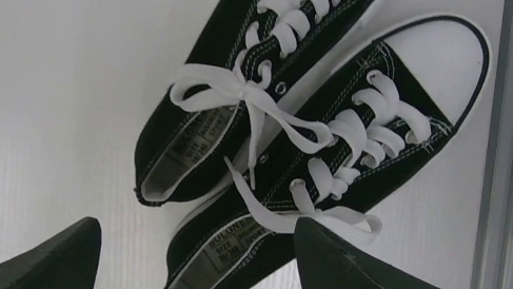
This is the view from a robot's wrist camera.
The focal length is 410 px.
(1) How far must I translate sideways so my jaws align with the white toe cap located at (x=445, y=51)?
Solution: About 14.9 centimetres right, I think.
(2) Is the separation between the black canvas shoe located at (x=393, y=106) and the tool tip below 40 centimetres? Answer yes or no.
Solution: Yes.
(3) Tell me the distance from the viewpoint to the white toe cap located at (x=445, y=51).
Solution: It's 24.9 centimetres away.
